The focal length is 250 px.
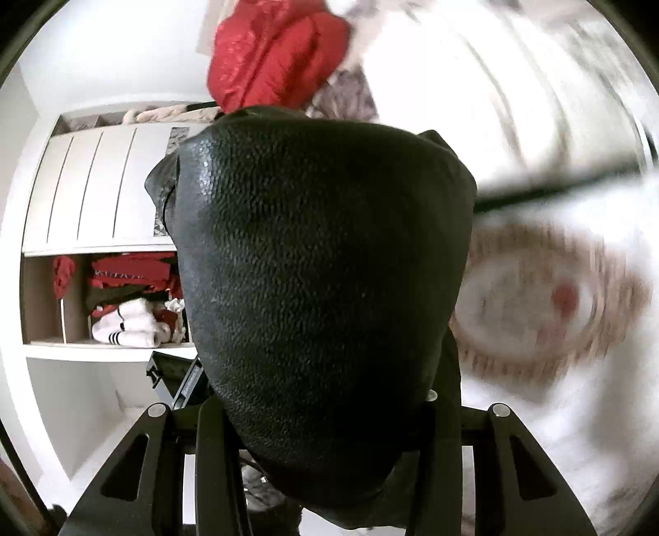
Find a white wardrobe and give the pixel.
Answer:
(82, 186)

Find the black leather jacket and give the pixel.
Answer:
(321, 264)

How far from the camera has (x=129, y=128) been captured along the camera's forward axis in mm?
1466

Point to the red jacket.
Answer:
[272, 50]

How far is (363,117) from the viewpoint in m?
0.64
